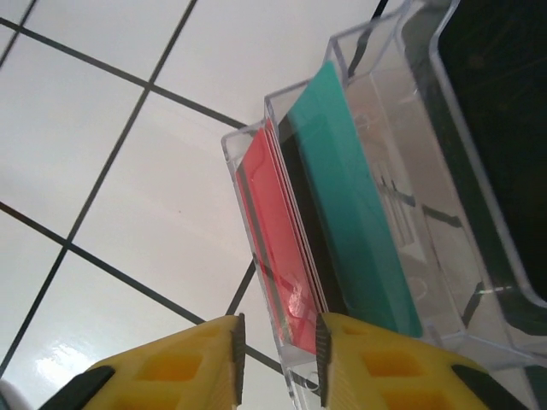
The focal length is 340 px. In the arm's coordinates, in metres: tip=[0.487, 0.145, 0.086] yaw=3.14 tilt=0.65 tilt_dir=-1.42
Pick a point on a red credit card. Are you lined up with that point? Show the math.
Red credit card: pixel (273, 231)
Spot straight below the gripper: (291, 316)
Gap right in the picture ≈ -0.005 m
Gap up in the picture ≈ 0.032 m
Picture right, in the arm's axes = (cos(yaw), sin(yaw)) = (cos(3.14), sin(3.14)) = (-1.000, 0.002)
Picture up, in the arm's axes = (-sin(yaw), cos(yaw)) = (-0.002, -1.000)
Move = gap right · picture right + gap up · picture up = -0.005 · (-1.000, 0.002) + 0.032 · (-0.002, -1.000) = (0.005, -0.032) m
New position = tip + move = (0.487, 0.145) + (0.005, -0.032) = (0.492, 0.113) m
Distance to move = √(0.005² + (-0.032)²) = 0.032 m
Lined up (within 0.02 m)? 0.032 ≥ 0.02, so no
